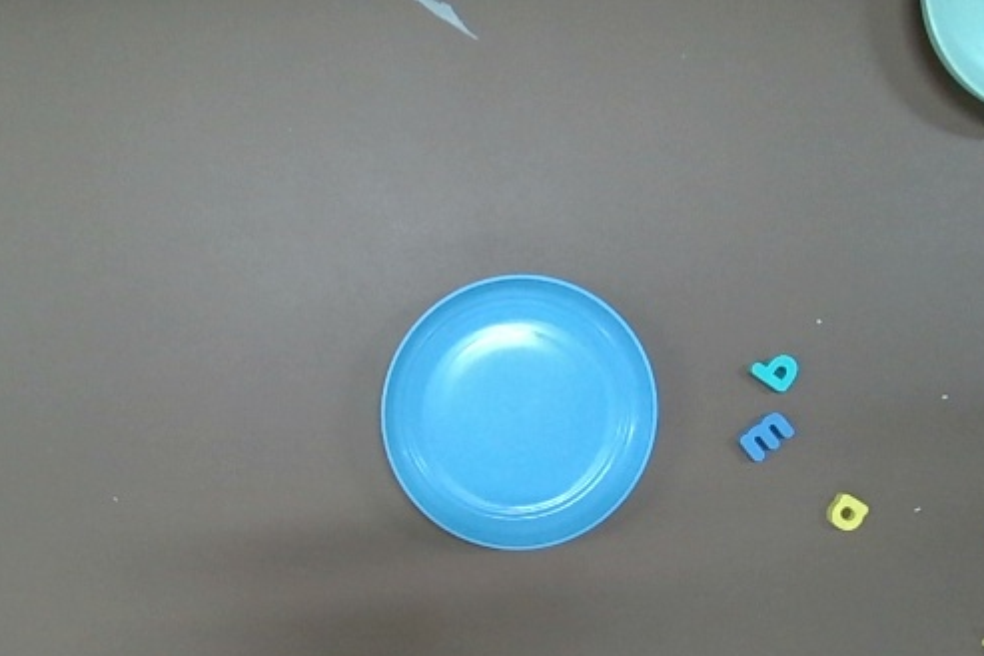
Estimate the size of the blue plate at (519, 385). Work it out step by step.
Real size ≈ 19.7 cm
Edges: (518, 276), (518, 549)
Size in the image = 549 − 276 = 273 px
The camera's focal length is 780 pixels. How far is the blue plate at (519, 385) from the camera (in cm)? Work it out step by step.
Depth = focal length × real size ÷ size in the image = 780 × 19.7 ÷ 273 = 56.3 cm
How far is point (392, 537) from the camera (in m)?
0.586
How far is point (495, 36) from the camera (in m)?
0.545
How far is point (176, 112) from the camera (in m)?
0.549
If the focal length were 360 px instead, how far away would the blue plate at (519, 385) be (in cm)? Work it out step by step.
Depth = focal length × real size ÷ size in the image = 360 × 19.7 ÷ 273 = 26.0 cm
